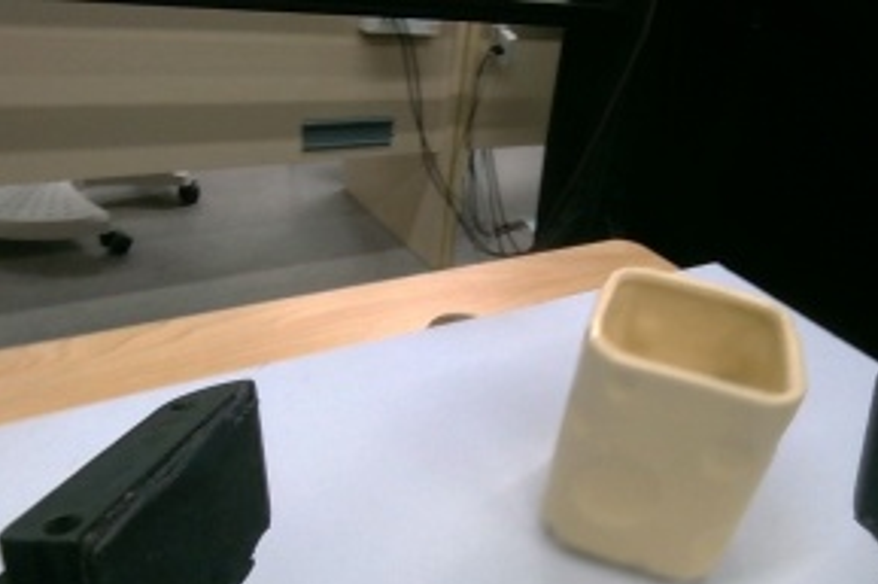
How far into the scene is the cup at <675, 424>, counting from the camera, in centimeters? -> Approx. 24.3 cm.
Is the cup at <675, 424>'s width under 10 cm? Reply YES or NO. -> YES.
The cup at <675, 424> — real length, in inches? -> Approx. 5.1 in.
